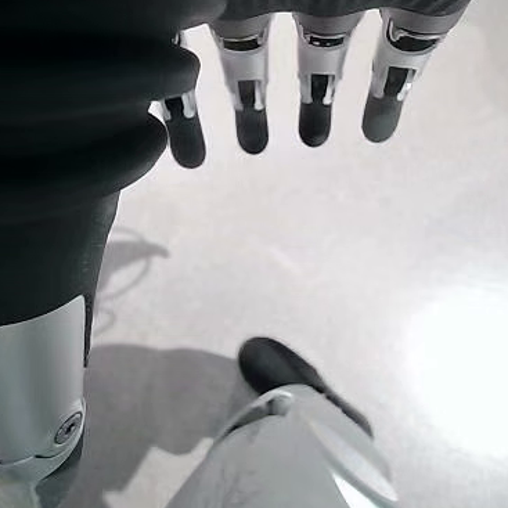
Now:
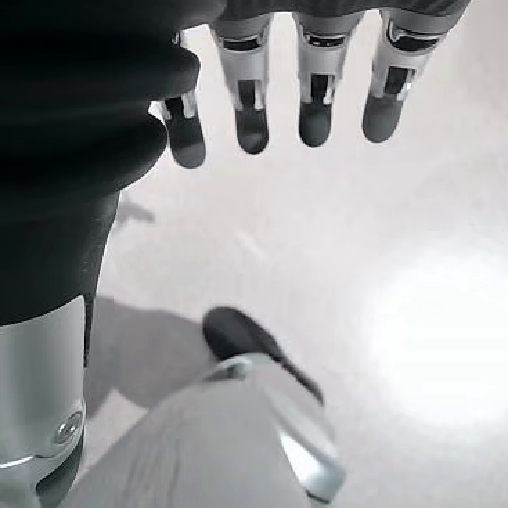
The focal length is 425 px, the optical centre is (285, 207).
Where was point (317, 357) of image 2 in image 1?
[363, 386]
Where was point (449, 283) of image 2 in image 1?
[495, 300]
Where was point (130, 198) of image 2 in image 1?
[164, 229]
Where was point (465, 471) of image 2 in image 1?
out of view
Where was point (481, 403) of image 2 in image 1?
out of view
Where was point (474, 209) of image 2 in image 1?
out of view
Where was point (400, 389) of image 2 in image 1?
[454, 417]
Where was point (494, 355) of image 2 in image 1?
out of view
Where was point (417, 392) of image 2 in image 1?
[472, 420]
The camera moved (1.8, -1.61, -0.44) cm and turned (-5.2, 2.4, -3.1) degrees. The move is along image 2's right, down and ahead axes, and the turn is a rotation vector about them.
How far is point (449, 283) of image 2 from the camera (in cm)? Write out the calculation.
In image 1: (495, 300)
Lens distortion: small
Corrected for the turn = (495, 300) rotated by (5.2, -2.4, 3.1) degrees = (466, 269)
Disparity in x = 466 - 449 = 17 px
Pixels from centre = 466 - 285 = 181 px
Depth = (focal length * move right - pixels from centre * move ahead) / disparity = (425 * 1.8 - 181 * (-0.44)) / 17 = (765 - (-79.64)) / 17 = 844.64 / 17 = 49.7 cm
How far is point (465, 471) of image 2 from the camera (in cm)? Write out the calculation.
In image 1: out of view, so can't triangulate
Estimated depth ~ 46.6 cm
